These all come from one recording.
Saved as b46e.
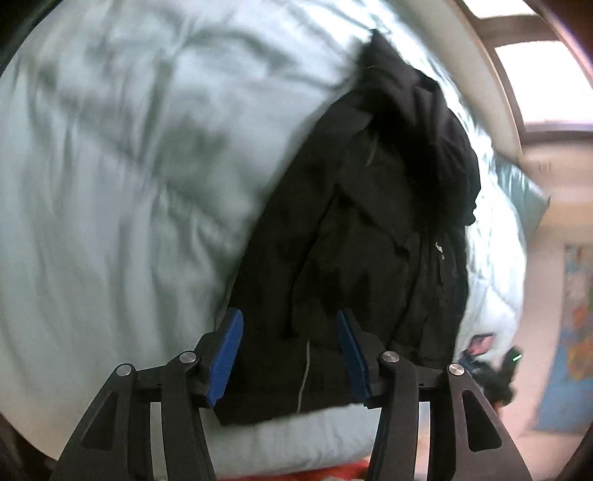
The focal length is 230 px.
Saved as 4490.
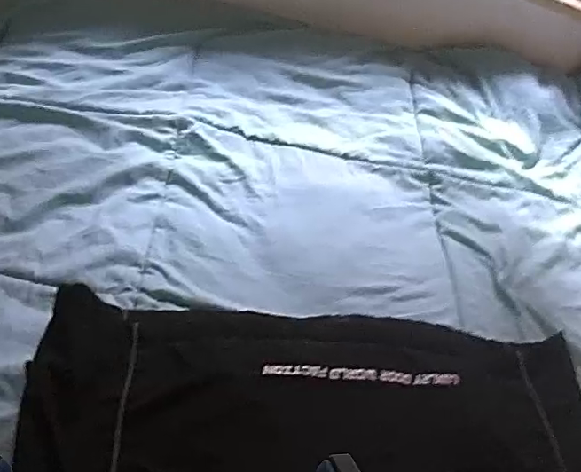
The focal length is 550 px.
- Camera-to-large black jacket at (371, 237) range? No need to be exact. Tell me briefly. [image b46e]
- Roughly 9 inches from the viewpoint.
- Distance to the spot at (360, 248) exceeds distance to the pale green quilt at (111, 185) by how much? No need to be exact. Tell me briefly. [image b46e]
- Roughly 4 inches farther from the camera.
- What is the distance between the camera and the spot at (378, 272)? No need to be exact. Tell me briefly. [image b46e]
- About 10 inches from the camera.
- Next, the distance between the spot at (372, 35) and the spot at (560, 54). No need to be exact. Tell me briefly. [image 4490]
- Looks like 16 inches.
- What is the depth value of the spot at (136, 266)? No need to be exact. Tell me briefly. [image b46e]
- 5 inches, roughly.
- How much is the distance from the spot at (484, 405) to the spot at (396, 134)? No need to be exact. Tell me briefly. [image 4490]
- roughly 20 inches
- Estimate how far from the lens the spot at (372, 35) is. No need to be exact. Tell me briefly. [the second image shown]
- Around 40 inches.
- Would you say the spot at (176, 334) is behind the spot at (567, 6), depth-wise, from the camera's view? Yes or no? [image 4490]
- No
